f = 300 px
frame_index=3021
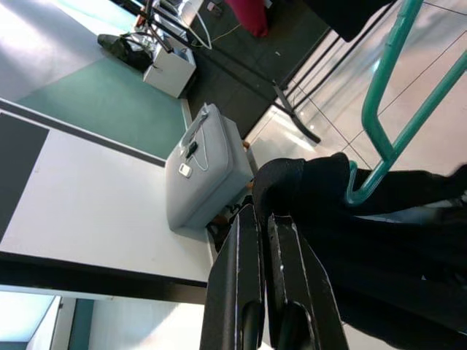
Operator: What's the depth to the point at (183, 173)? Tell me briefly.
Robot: Around 139.4 cm.
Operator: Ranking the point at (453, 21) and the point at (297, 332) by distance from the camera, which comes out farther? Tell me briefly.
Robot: That's the point at (453, 21).
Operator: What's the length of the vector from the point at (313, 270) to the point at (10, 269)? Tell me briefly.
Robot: About 123.2 cm apart.
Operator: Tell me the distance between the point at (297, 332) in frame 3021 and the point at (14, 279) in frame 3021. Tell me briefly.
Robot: Just about 126.3 cm.
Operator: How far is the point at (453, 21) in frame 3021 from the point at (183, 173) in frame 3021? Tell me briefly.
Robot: Approximately 118.6 cm.
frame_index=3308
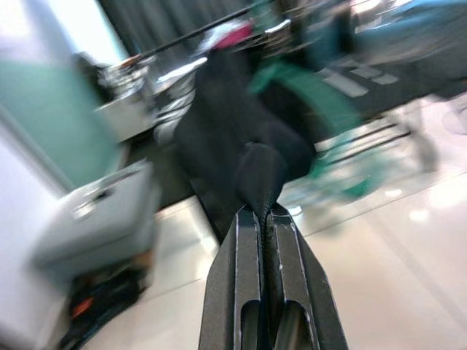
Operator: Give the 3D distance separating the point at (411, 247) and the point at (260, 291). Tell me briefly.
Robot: My estimate is 115.8 cm.
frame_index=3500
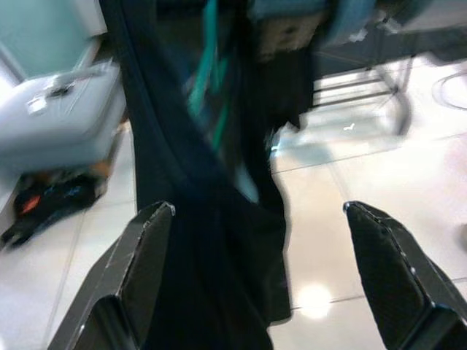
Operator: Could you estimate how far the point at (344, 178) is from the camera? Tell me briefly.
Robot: I'd estimate 114.8 cm.
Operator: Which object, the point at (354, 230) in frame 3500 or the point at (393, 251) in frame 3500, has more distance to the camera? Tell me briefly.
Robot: It would be the point at (354, 230) in frame 3500.
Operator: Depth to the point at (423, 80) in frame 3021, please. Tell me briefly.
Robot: It's about 101.7 cm away.
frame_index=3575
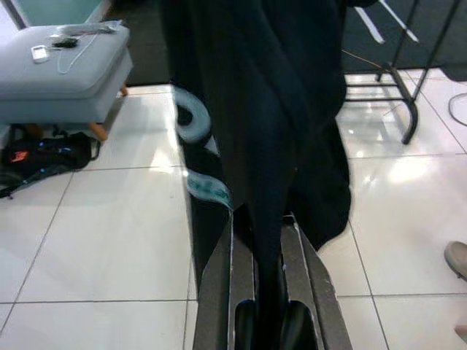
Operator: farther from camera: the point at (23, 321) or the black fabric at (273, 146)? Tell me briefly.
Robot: The point at (23, 321) is deeper.
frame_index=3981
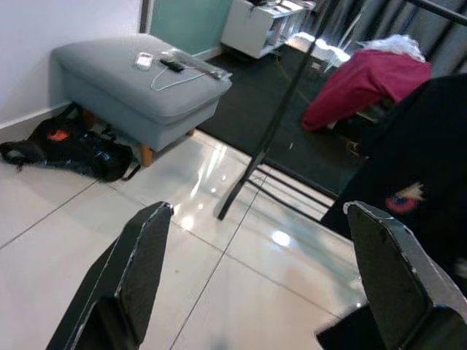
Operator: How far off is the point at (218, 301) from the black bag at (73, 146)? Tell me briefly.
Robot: Straight line: 69.0 cm.
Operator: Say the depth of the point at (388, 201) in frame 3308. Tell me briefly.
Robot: Roughly 120.1 cm from the viewpoint.
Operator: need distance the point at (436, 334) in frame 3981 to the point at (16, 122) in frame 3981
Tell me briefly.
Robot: Looks like 121.1 cm.
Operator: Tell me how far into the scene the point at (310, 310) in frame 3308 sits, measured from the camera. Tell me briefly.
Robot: Around 6.5 cm.
